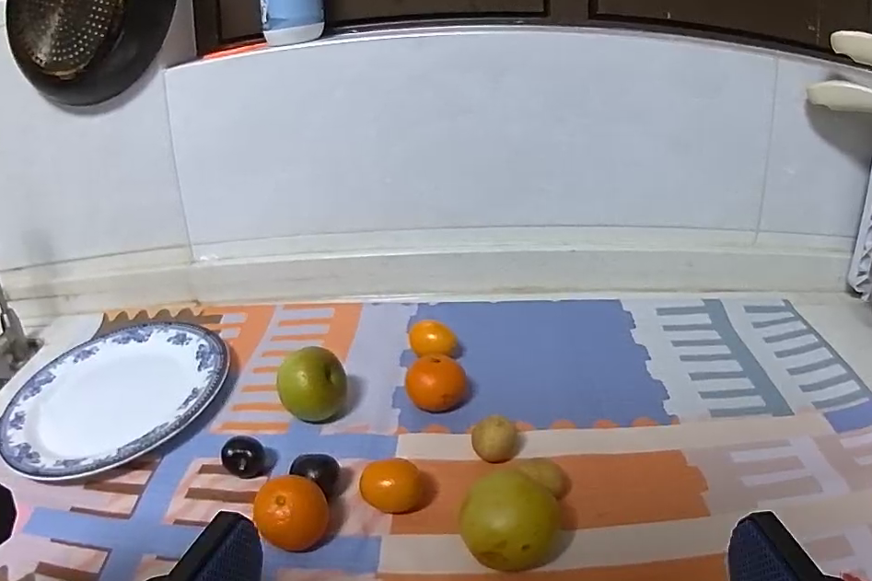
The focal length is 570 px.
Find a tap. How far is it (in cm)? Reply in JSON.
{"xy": [14, 342], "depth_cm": 45.2}
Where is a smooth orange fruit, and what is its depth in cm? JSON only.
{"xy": [290, 508], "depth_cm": 26.3}
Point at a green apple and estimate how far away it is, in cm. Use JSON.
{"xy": [310, 375], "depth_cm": 35.2}
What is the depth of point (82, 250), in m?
0.51
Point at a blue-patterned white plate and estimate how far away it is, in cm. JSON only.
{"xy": [116, 396], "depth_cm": 38.8}
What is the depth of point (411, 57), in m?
0.44
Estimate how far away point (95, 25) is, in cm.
35.6
